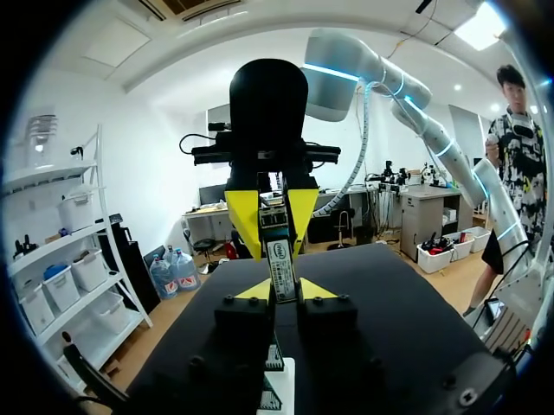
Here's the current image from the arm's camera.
Query: Using depth, how far is the optical module located at (x=281, y=254) from the spot at (x=331, y=143)?
Result: It's about 3.0 m.
Query: What's the camera's distance to the spot at (x=370, y=210)?
Result: Close to 2.6 m.
Query: What is the depth value of the optical module located at (x=281, y=254)?
Result: About 0.1 m.
Query: Check which of the spot at (x=221, y=106) and the spot at (x=141, y=169) is farther from the camera.
Result: The spot at (x=221, y=106), it's more distant.
Query: Of the two, the spot at (x=183, y=162) and the spot at (x=383, y=296), which is closest to the camera?
Result: It looks like the spot at (x=383, y=296) is nearer.
